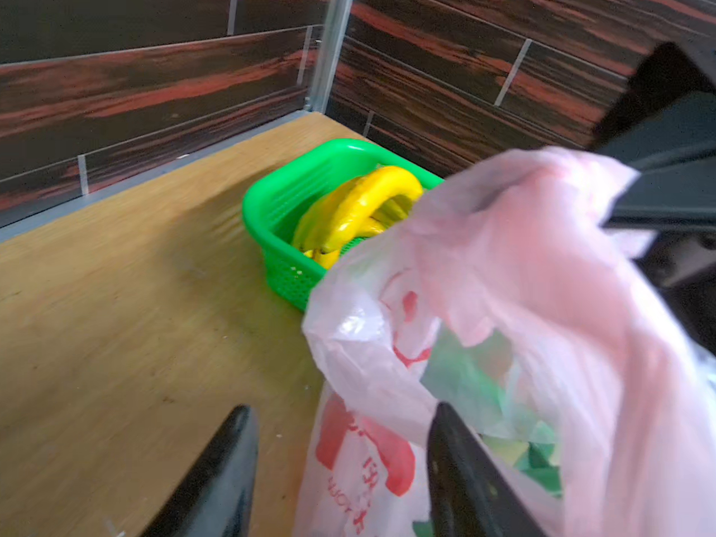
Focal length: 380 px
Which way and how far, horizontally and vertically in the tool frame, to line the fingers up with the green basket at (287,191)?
5.5 cm left / 8.5 cm down.
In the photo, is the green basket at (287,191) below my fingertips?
No.
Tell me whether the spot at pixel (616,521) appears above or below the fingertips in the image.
Below.
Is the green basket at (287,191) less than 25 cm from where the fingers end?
No.
